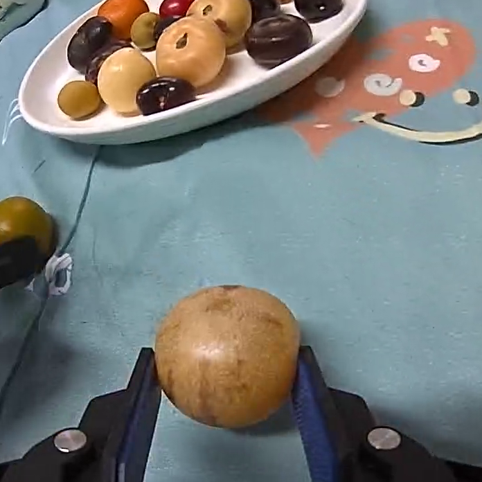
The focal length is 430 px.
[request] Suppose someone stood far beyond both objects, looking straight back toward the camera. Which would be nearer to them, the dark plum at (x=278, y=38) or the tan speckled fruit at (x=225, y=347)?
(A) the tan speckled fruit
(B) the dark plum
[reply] (B)
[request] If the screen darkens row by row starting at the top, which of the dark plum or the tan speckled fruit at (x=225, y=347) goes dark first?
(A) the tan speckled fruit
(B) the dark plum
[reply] (B)
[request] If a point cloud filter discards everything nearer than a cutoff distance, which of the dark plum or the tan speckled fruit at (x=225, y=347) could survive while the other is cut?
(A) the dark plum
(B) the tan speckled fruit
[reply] (A)
